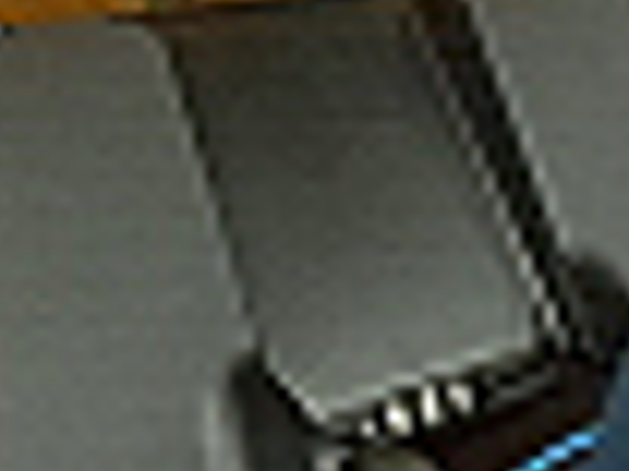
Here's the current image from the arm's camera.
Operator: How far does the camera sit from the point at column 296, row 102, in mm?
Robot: About 620 millimetres.
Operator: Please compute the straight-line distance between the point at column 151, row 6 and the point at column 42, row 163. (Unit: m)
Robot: My estimate is 0.362 metres.
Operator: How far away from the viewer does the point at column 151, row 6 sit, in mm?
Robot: Close to 850 millimetres.
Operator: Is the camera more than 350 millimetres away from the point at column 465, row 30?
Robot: Yes
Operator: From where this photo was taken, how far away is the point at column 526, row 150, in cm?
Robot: About 62.7 centimetres from the camera.
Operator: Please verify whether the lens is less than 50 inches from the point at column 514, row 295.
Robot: Yes
